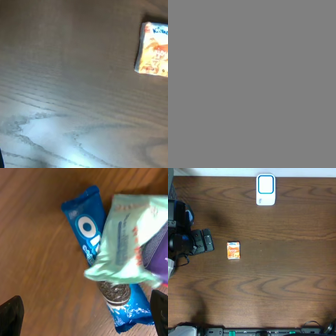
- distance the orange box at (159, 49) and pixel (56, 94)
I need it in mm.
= 161
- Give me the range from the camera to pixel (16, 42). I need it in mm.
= 321
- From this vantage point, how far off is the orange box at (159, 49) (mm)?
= 301
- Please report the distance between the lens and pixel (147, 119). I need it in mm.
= 347
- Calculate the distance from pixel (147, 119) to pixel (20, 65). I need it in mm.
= 207
